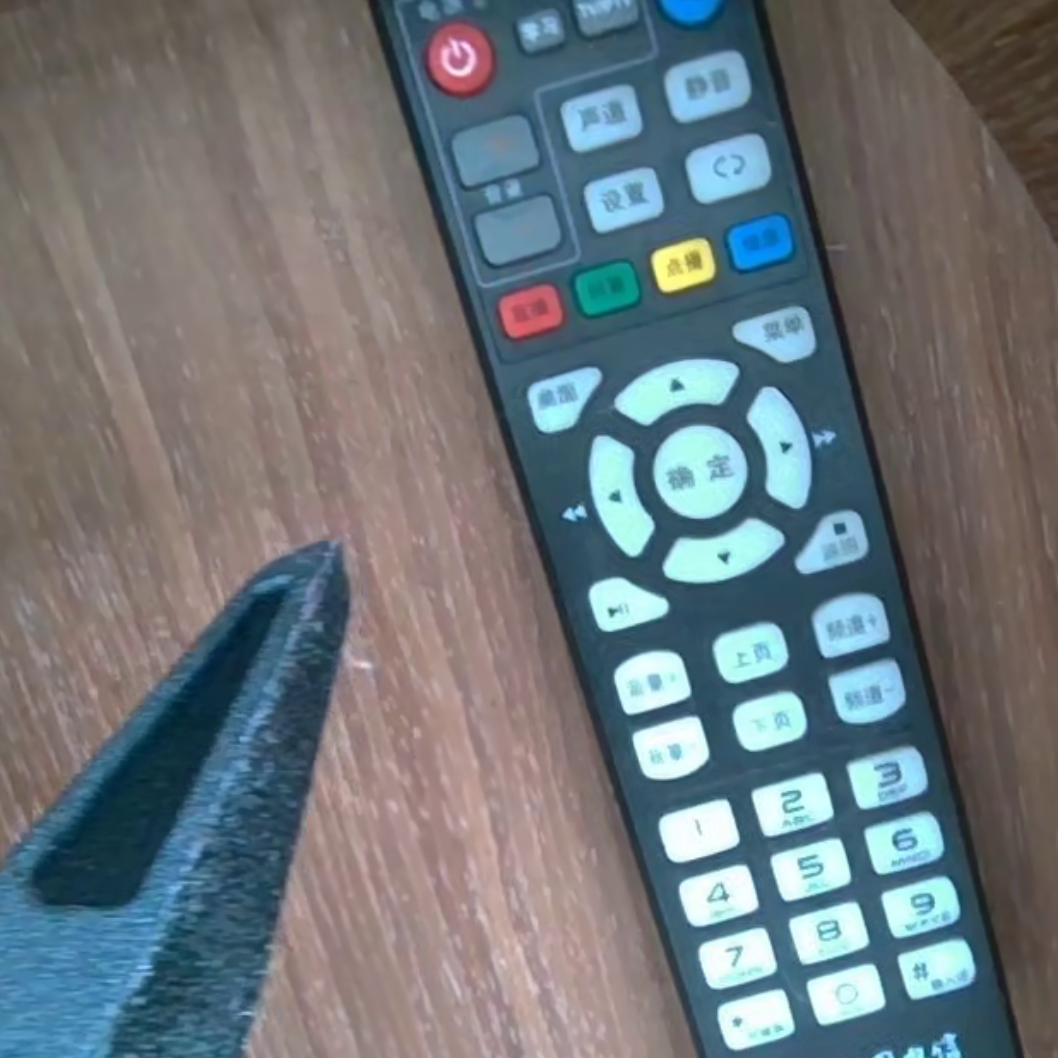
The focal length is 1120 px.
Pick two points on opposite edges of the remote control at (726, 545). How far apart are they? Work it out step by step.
Physical size: about 4.9 cm
Endpoints: (555, 592), (883, 502)
Size in pixels = sqrt((883 - 555)^2 + (592 - 502)^2) = 340 px
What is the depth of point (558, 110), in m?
0.147
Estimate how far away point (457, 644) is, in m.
0.180
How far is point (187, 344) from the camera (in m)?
0.167
